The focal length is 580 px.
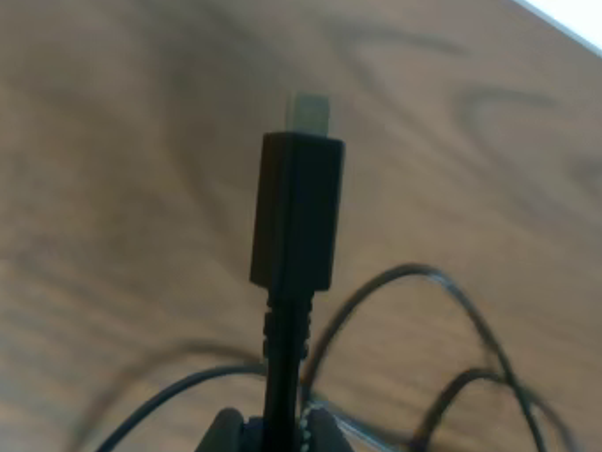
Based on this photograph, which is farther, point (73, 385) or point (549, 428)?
point (549, 428)

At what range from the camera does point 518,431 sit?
33.1 cm

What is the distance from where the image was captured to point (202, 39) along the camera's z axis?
293 mm

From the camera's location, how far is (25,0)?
0.844 ft

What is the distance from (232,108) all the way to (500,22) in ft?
0.705

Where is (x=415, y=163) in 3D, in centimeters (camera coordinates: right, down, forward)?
(6.6, -3.6, 33.9)

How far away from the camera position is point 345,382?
0.289 m

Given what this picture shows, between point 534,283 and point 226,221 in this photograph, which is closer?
point 226,221

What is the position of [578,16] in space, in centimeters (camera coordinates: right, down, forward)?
(19.7, -14.9, 41.7)

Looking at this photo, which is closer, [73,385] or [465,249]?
[73,385]

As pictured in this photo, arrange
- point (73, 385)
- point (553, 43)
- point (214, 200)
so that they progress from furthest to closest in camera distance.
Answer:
point (553, 43)
point (214, 200)
point (73, 385)

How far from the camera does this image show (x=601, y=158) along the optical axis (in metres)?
0.414

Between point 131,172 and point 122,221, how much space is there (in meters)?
0.024

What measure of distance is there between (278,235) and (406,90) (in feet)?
0.917

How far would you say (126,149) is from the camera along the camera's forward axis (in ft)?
0.865

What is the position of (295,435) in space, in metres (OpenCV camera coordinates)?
(-0.001, 0.032, 0.088)

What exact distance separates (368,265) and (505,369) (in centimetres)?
10.8

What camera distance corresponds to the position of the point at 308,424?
0.086 metres

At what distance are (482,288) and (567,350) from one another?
75 mm

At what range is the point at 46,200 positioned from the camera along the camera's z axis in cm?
24.3

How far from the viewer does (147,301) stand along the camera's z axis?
0.254 metres

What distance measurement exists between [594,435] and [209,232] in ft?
0.889

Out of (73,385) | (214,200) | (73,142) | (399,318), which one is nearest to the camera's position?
(73,385)
